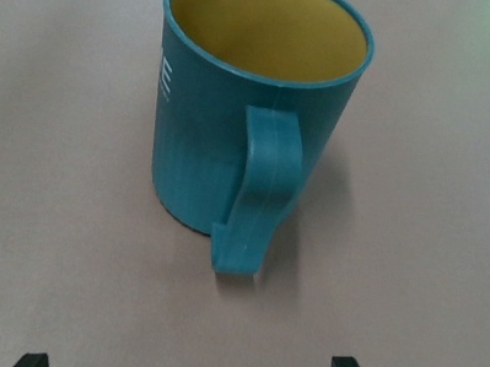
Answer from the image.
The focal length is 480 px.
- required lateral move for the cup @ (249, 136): right
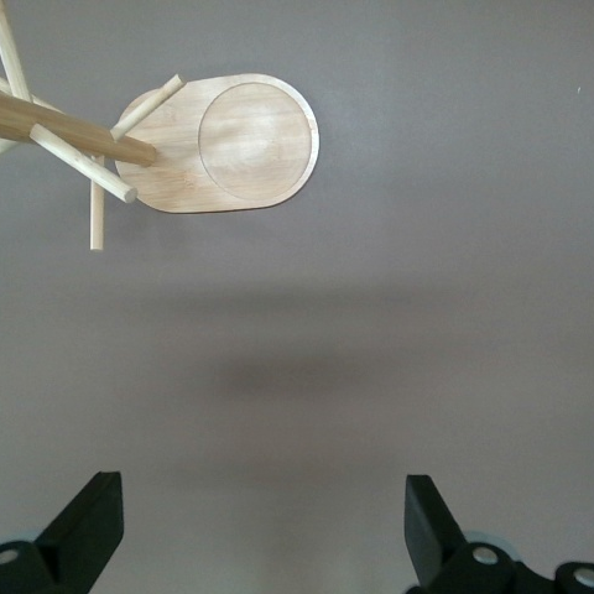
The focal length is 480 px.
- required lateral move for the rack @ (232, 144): left
